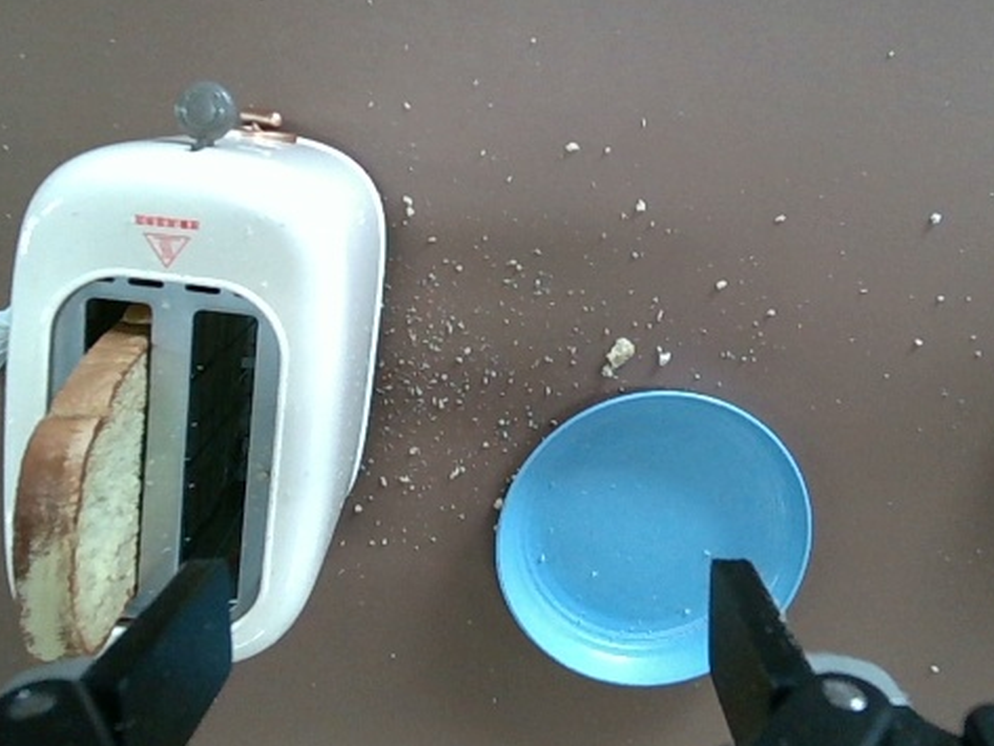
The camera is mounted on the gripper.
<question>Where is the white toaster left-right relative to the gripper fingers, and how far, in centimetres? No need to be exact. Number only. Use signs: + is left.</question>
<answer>12</answer>
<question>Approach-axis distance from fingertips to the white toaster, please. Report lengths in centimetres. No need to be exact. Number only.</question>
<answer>15</answer>
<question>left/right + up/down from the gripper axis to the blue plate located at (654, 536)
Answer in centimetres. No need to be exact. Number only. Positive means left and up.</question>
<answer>-9, -14</answer>
